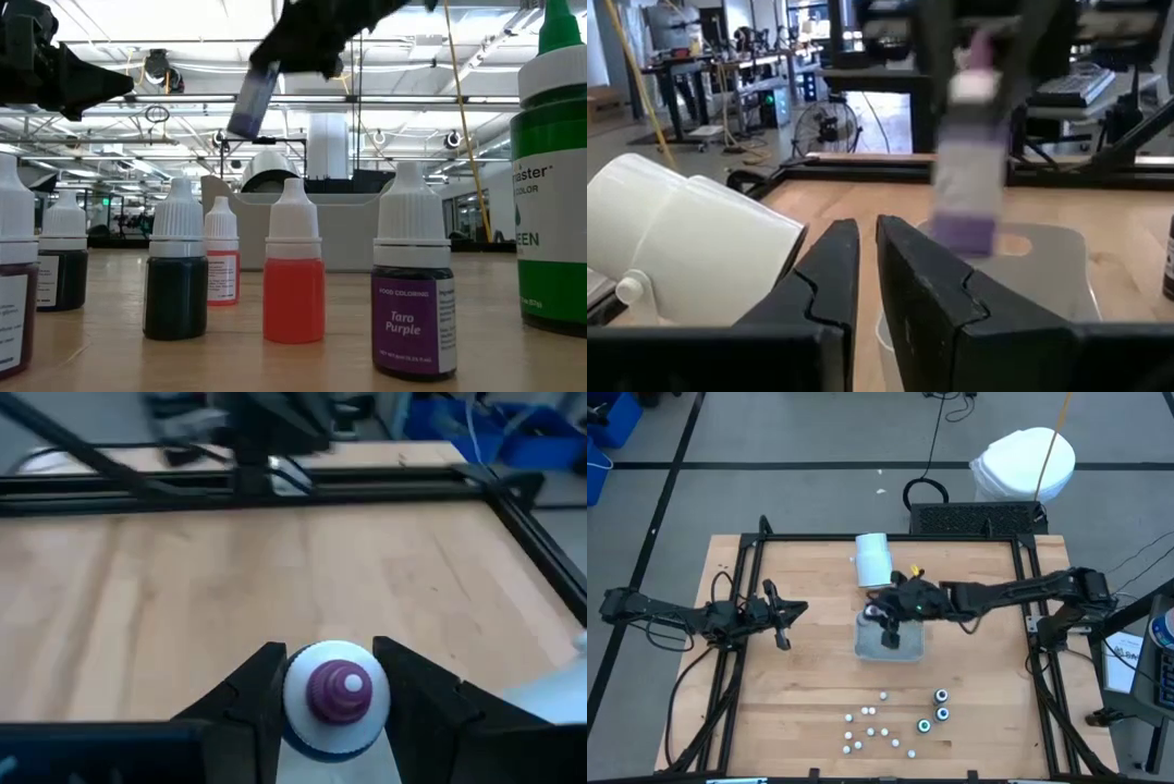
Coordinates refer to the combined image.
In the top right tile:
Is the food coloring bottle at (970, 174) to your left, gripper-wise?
No
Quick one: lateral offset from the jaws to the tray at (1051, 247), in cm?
Right by 18.8 cm
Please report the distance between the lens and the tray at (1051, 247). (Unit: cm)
38.0 cm
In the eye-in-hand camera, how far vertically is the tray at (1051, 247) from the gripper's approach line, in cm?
Down by 15.3 cm
